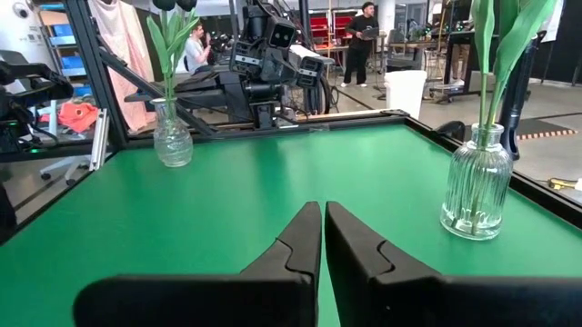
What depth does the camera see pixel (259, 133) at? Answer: ~74 cm
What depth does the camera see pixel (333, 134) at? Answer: ~72 cm
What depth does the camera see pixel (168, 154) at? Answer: ~58 cm
